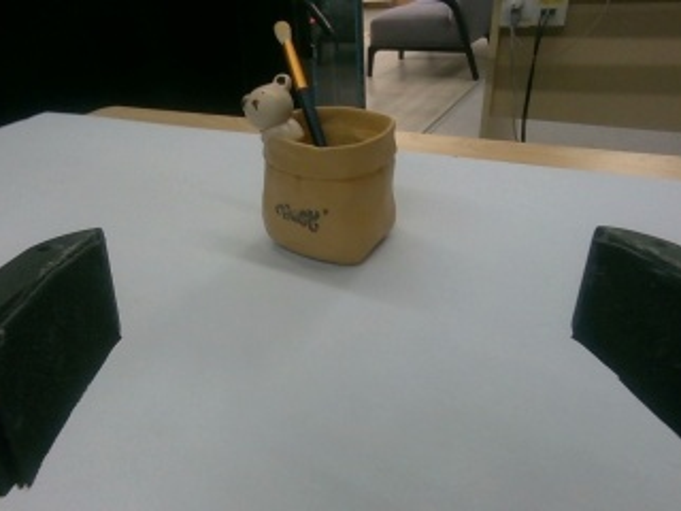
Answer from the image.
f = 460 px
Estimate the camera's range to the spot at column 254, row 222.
I'd estimate 0.339 m.

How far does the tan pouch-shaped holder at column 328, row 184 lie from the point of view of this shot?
The depth is 0.255 m.

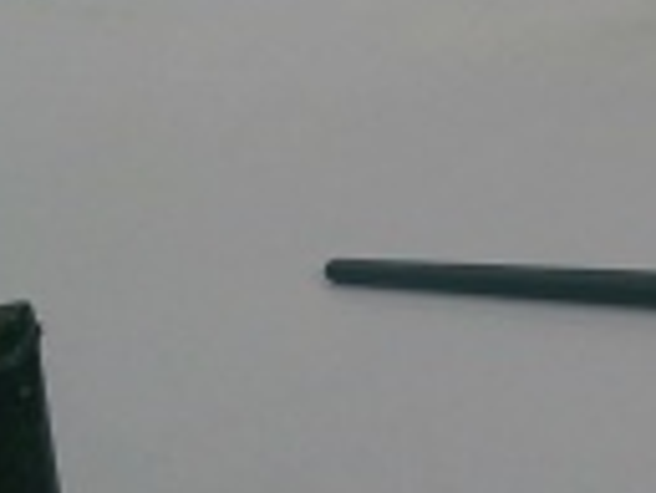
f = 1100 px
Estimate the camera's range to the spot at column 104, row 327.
I'd estimate 0.237 m.

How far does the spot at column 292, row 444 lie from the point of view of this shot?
The depth is 0.209 m.

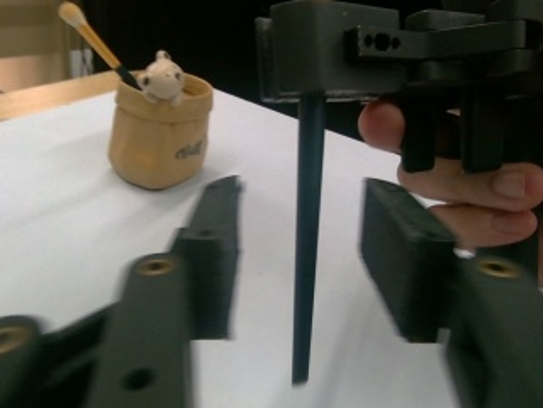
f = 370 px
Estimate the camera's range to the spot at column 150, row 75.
I'd estimate 0.246 m.

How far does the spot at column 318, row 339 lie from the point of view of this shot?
The depth is 0.215 m.

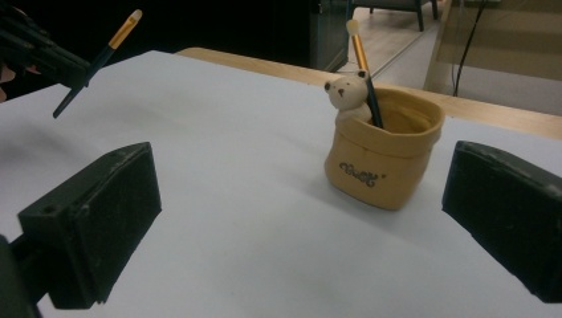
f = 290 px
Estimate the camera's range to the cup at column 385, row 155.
I'd estimate 0.208 m.

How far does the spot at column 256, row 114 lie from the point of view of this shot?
The depth is 0.382 m.

